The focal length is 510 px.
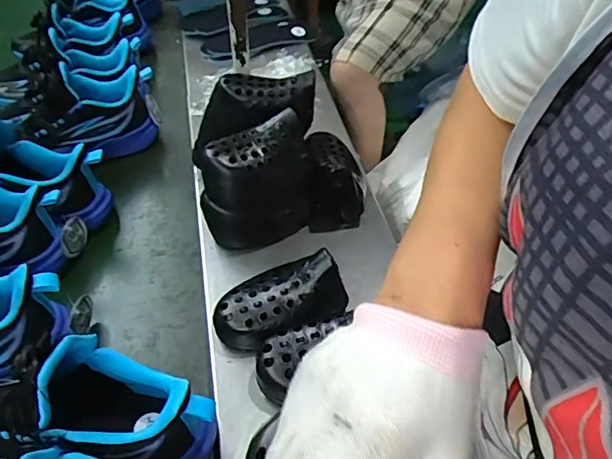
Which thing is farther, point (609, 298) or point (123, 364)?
point (123, 364)

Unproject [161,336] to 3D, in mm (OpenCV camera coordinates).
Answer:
(-161, 120, 573)

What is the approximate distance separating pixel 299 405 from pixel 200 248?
0.43m

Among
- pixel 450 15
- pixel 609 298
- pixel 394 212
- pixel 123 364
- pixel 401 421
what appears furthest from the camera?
pixel 450 15

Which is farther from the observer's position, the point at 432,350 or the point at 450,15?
the point at 450,15

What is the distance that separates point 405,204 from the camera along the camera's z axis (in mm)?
877

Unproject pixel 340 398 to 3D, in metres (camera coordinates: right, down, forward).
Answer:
(0.015, 0.073, 0.221)

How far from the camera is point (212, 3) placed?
3.798 ft

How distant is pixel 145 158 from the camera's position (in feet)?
2.72

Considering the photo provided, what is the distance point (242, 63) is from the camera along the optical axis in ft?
2.30

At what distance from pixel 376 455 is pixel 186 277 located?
0.46 m

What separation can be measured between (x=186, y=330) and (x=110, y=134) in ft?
1.22

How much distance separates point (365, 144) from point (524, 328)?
97.3 centimetres

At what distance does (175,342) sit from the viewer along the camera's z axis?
56.6 centimetres

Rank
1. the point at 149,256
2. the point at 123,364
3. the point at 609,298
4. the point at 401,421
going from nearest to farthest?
the point at 609,298 → the point at 401,421 → the point at 123,364 → the point at 149,256

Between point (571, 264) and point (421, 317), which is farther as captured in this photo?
point (421, 317)

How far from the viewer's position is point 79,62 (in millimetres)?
816

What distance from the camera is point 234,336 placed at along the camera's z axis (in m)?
0.53

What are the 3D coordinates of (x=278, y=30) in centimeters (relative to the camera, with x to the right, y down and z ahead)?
(-6.0, -42.9, 110.5)

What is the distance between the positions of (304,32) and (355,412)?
0.99m

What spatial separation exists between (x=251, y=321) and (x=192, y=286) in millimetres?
131

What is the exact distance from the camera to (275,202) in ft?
2.01

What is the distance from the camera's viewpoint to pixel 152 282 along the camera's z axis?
631 millimetres
